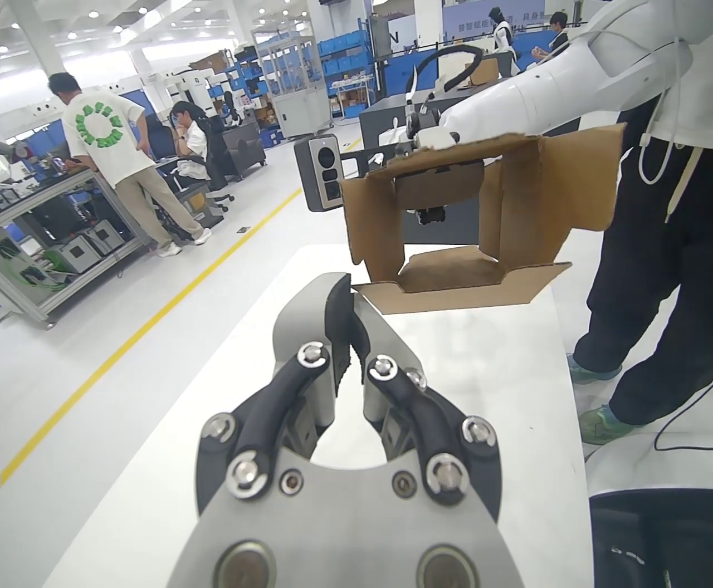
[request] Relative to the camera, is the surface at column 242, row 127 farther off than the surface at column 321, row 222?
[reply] yes
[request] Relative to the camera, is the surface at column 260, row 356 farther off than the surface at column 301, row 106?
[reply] no
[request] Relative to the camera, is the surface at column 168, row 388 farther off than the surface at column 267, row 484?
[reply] yes
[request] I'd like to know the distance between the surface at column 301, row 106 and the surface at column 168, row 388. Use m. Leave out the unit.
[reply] 5.58
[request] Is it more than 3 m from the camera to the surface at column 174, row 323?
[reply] no
